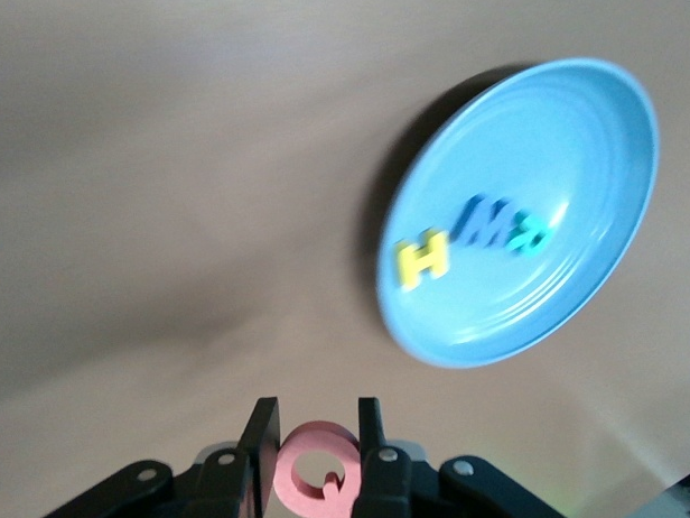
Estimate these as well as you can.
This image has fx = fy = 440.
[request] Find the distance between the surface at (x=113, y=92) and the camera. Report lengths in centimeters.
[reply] 16.8
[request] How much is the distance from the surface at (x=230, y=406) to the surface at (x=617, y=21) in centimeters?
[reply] 31.7
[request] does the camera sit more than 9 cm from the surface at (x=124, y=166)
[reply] Yes
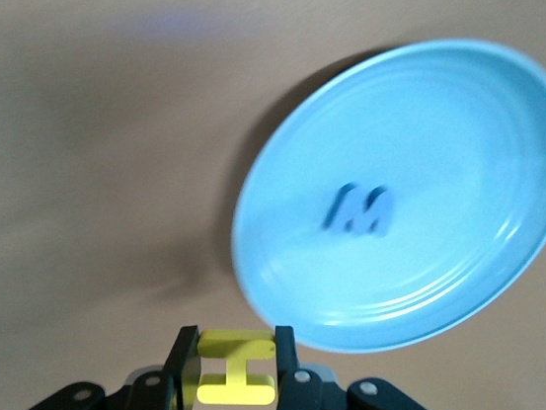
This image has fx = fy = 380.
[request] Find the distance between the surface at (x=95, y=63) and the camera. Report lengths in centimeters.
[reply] 16.6
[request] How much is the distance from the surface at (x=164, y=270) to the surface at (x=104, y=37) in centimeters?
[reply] 12.9
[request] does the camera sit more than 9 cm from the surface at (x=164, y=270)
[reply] Yes
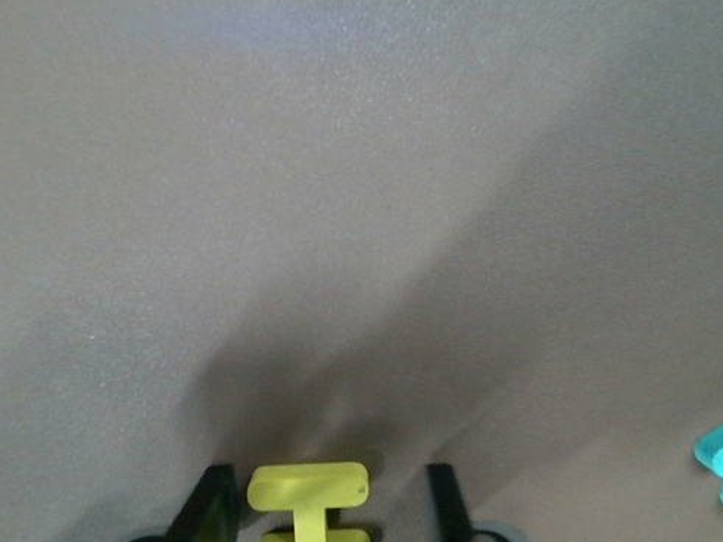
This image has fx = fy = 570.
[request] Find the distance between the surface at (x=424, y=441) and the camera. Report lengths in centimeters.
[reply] 15.4
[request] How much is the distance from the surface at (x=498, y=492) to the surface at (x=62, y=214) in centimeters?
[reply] 13.7
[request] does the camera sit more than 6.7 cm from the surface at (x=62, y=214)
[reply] Yes
